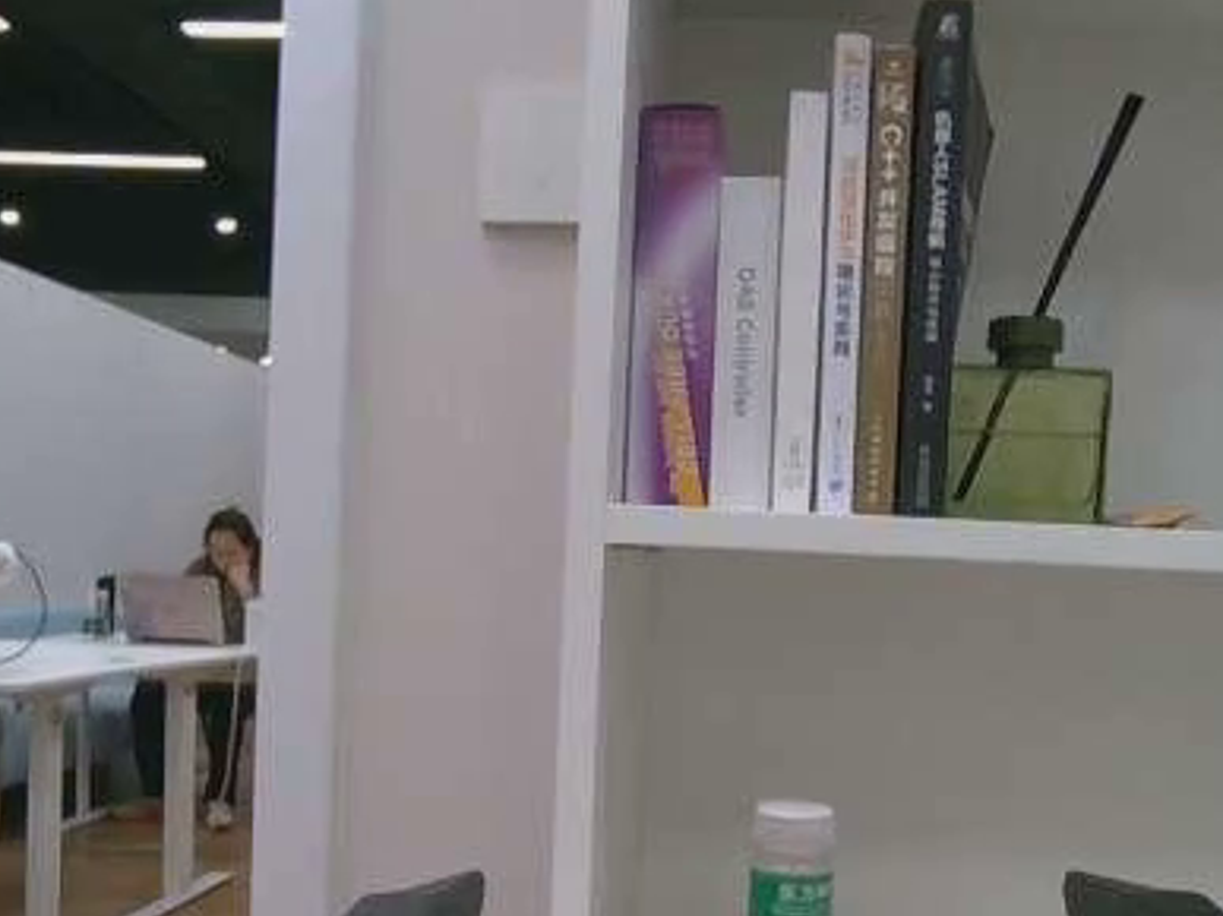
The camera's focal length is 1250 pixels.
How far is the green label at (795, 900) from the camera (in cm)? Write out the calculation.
Actual size: about 4.0 cm
Edges: (750, 900), (832, 900)
Size in pixels = 832 - 750 = 82 px
Depth = focal length * actual size / size in pixels = 1250 * 4.0 / 82 = 61.0 cm
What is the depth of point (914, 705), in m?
0.804
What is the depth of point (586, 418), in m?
0.564
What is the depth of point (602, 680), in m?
0.577
